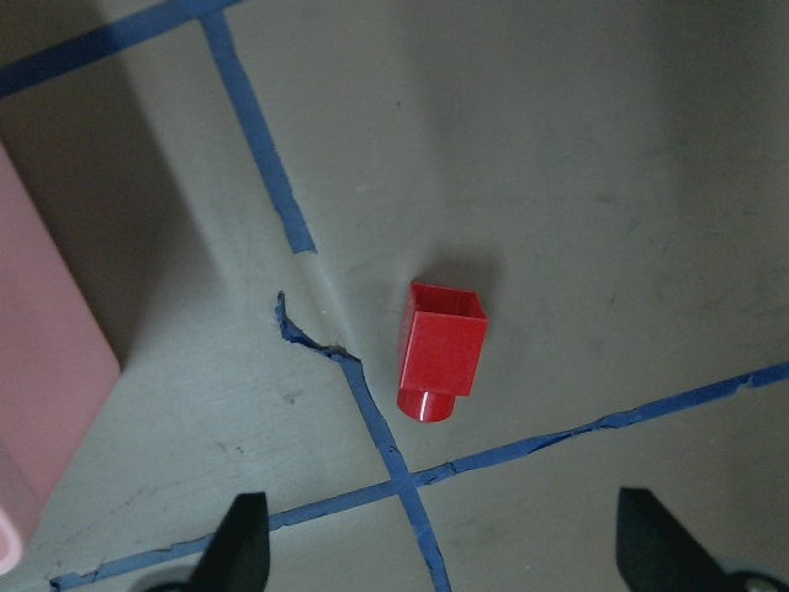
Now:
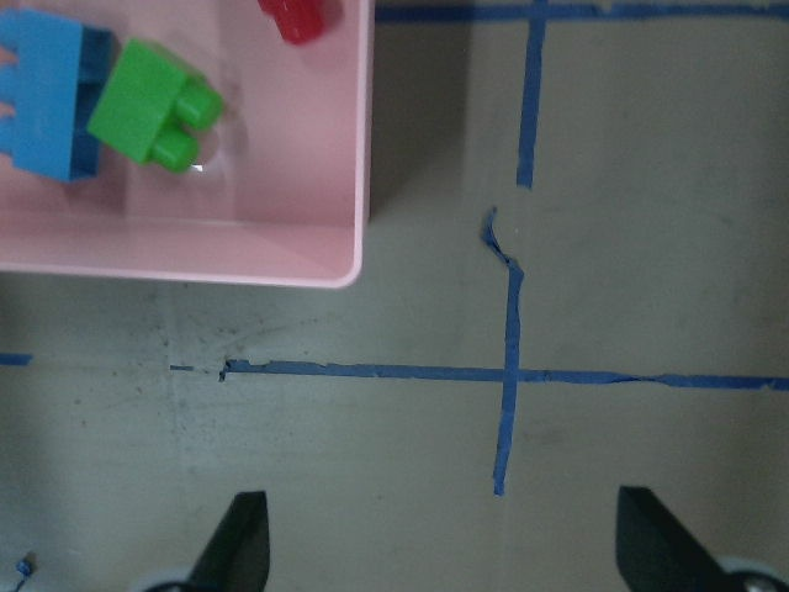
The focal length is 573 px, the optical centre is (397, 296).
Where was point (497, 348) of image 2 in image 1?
[371, 458]
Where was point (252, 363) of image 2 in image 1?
[80, 573]
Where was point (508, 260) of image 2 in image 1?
[330, 353]
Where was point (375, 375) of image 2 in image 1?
hidden
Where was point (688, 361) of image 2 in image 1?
[626, 392]
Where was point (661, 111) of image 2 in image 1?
[447, 83]
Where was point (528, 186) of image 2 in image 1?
[311, 250]
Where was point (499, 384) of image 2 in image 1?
[395, 498]
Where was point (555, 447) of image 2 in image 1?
[498, 543]
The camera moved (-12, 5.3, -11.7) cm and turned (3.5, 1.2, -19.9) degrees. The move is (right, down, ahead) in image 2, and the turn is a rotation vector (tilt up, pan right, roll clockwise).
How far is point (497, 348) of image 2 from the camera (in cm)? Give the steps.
Same point in image 1: (371, 458)
Lens distortion: small
With the camera's turn undone = (371, 458) rotated by (-3.5, -1.2, 19.9) degrees = (298, 475)
Shift in x = 298 - 497 = -199 px
Pixels from centre = 298 - 397 = -99 px
Depth = (focal length * move right - pixels from centre * move ahead) / shift = (573 * (-12) - (-99) * (-11.7)) / (-199) = (-6876 - 1158.3) / (-199) = -8034.3 / (-199) = 40.4 cm
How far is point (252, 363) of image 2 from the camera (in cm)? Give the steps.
Same point in image 1: (80, 573)
Lens distortion: small
With the camera's turn undone = (80, 573) rotated by (-3.5, -1.2, 19.9) degrees = (-29, 487)
Shift in x = -29 - 252 = -281 px
Pixels from centre = -29 - 397 = -426 px
Depth = (focal length * move right - pixels from centre * move ahead) / shift = (573 * (-12) - (-426) * (-11.7)) / (-281) = (-6876 - 4984.2) / (-281) = -11860.2 / (-281) = 42.2 cm
